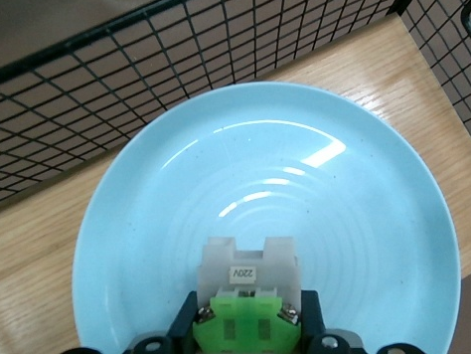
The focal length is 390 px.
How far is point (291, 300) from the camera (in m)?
0.132
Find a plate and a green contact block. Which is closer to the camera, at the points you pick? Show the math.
Plate: pixel (354, 203), depth ≈ 21.1 cm
Green contact block: pixel (249, 307), depth ≈ 12.6 cm
Compare the depths: 12.6 < 21.1
Closer to the camera: green contact block
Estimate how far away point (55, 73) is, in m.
0.370
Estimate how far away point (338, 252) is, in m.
0.209
